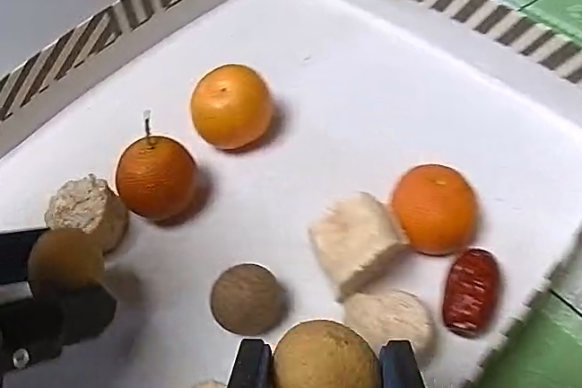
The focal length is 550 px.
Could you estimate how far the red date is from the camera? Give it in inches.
About 7 in.
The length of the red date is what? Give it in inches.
About 1 in.
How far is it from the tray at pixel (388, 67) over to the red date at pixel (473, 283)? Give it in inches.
About 5 in.
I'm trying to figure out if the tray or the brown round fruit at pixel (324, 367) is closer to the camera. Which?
The brown round fruit.
